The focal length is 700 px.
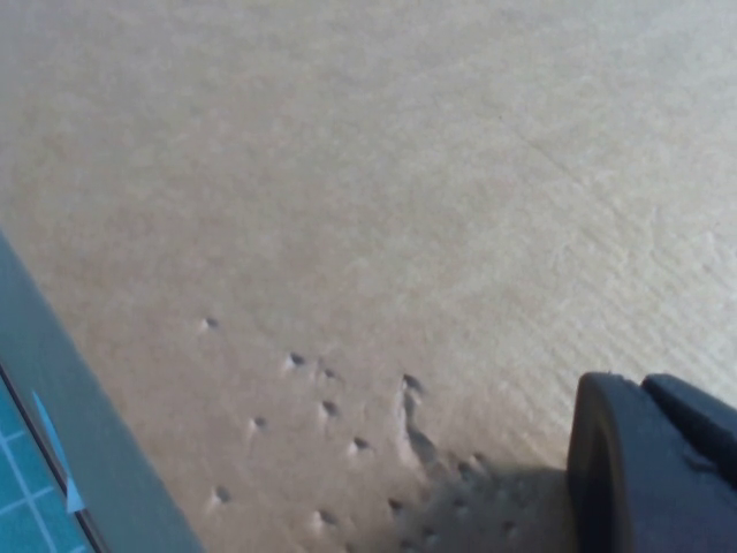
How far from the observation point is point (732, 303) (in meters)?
0.165

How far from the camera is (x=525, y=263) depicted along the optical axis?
0.163m

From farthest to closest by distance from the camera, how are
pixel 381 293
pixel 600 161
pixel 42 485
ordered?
pixel 42 485, pixel 600 161, pixel 381 293

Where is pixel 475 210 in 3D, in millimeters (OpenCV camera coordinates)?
(27, -18, 172)

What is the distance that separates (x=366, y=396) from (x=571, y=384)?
0.043m

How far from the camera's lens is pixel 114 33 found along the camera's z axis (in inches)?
7.82

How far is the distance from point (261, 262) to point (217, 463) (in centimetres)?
4.7

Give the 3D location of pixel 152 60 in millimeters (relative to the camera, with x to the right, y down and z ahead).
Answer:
(-58, -61, 193)

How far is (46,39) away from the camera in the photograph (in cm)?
19.4

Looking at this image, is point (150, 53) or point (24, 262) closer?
point (24, 262)

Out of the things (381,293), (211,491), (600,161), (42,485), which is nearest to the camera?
(211,491)

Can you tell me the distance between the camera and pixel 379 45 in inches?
8.26

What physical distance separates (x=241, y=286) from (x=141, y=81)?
0.074 metres

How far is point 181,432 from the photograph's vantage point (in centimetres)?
12.7

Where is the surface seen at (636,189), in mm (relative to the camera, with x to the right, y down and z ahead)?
(71, -25, 185)

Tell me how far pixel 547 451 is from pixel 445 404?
2.1cm

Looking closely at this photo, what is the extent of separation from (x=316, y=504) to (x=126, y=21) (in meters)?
0.152

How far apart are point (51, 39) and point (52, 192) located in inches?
2.37

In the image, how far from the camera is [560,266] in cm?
16.4

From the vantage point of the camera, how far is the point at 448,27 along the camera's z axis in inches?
8.62

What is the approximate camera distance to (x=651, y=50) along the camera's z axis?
227mm

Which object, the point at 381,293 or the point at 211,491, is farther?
the point at 381,293

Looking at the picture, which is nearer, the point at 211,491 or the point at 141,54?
the point at 211,491
